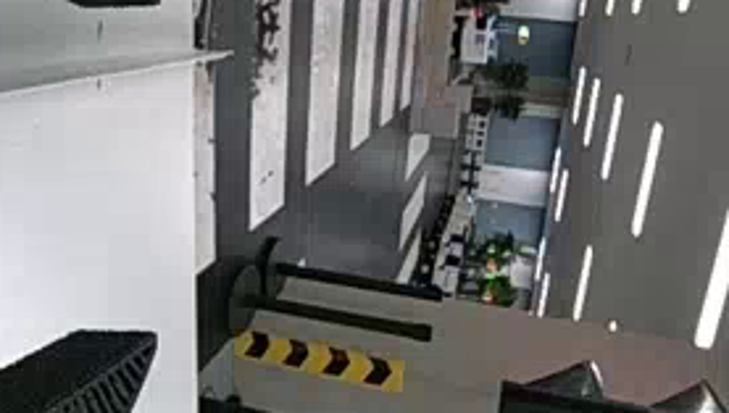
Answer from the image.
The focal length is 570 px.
**Question:** From where this photo was taken, how far away is the point at <285, 85>? (in feet) Leave out the unit.
**Answer:** 9.2

**Question:** From where this photo was taken, how far away is the point at <340, 43>? (in feet) Leave out the unit.
**Answer:** 11.6

**Question:** What's the camera depth reading for the point at <601, 243>? (in feet) Leave out the unit.
**Answer:** 26.4

**Question:** Measure the straight-line distance from the point at <98, 182> to the point at <601, 243>. (in feet) Leave out the unit.
**Answer:** 27.5

**Question:** How far is the point at <340, 43> from the point at <719, 261>? (in feet) Leave out the unit.
**Answer:** 9.8

**Question:** How far into the scene is the point at <614, 206>, counting from the camera? (in feet) Leave out the unit.
**Answer:** 24.6

